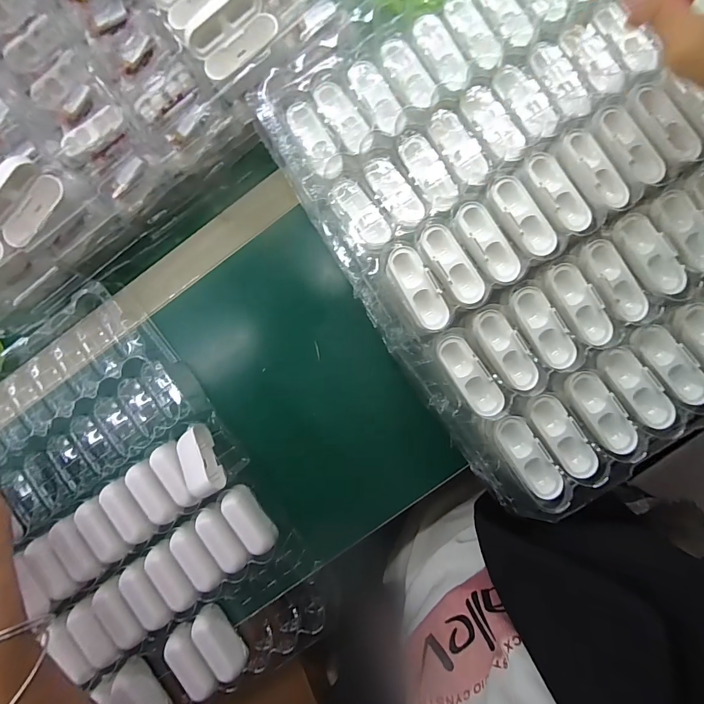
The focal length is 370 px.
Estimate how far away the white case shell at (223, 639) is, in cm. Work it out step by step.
Opposite edges: (199, 613), (240, 675)
Physical span ≈ 6.9 cm
Apparent span = √((240 - 199)² + (675 - 613)²) = 74 px
Distance from the camera = focal length · physical span / apparent span = 370 · 6.9 / 74 = 34.5 cm
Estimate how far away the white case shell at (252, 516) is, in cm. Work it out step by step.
Opposite edges: (227, 490), (269, 550)
Physical span ≈ 6.8 cm
Apparent span = √((269 - 227)² + (550 - 490)²) = 73 px
Distance from the camera = focal length · physical span / apparent span = 370 · 6.8 / 73 = 34.5 cm
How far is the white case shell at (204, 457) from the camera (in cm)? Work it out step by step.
Opposite edges: (188, 428), (211, 495)
Physical span ≈ 6.5 cm
Apparent span = √((211 - 188)² + (495 - 428)²) = 71 px
Distance from the camera = focal length · physical span / apparent span = 370 · 6.5 / 71 = 33.9 cm
